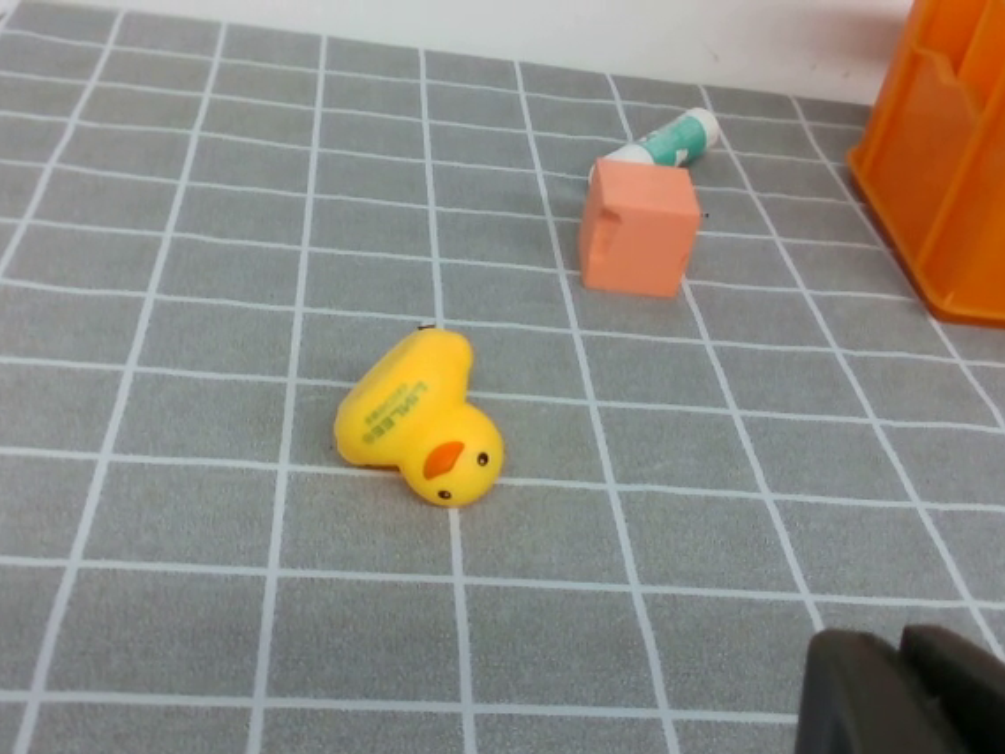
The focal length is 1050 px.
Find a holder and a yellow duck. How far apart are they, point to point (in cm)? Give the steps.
Holder: at (972, 159), depth ≈ 40.4 cm
Yellow duck: at (421, 426), depth ≈ 29.7 cm
Offset in the image plane ≈ 22.7 cm
Depth offset = 40.4 - 29.7 = 10.7 cm
Straight-line distance = √(offset in the image plane² + depth offset²) = √(22.7² + 10.7²) = 25.1 cm
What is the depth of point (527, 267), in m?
0.416
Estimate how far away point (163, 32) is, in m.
0.543
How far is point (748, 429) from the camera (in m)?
0.355
